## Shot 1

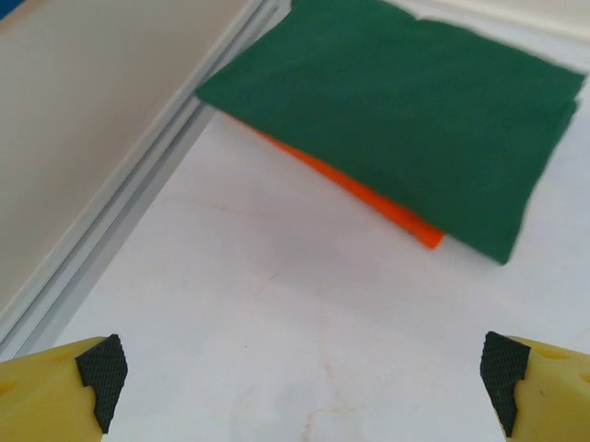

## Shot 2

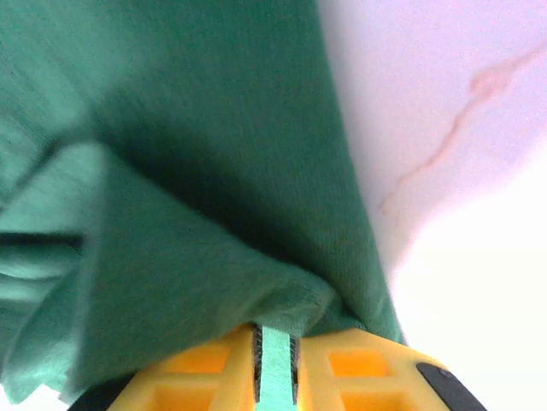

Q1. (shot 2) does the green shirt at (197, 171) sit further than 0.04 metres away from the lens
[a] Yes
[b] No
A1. a

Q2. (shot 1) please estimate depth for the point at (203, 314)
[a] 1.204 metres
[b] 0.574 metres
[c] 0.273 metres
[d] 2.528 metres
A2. c

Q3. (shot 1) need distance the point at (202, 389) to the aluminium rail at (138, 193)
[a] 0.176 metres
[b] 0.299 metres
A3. a

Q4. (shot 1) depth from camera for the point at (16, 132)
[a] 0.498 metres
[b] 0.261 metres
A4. b

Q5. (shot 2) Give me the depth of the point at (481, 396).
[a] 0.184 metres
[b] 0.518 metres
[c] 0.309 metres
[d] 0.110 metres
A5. d

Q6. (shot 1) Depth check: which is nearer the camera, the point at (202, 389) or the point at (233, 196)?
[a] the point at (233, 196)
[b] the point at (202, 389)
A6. b

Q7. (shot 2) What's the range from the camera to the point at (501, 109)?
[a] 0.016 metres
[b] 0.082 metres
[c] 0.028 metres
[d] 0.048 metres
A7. d

